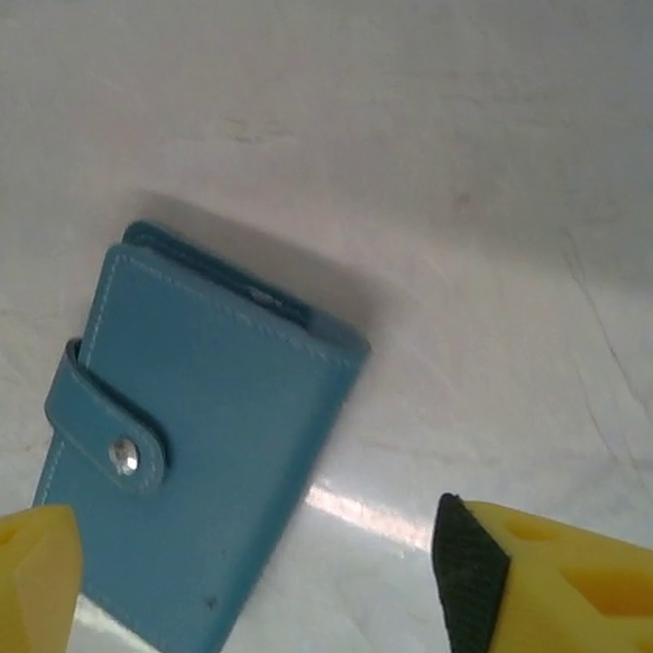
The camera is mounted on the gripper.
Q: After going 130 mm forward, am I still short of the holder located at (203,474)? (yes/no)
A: No
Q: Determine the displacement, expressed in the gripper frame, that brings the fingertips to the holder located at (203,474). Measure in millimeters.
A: Go 14 mm to the left, 38 mm down and 55 mm forward.
